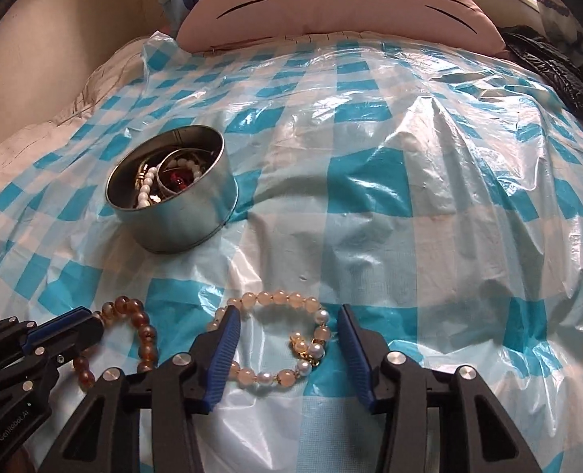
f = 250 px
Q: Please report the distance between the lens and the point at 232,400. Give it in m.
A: 0.082 m
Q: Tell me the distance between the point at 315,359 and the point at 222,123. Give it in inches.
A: 9.8 in
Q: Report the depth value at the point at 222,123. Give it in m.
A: 0.247 m
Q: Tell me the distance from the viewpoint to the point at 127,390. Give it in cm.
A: 5.7 cm
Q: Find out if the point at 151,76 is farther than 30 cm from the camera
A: yep
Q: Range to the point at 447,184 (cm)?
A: 13.8 cm
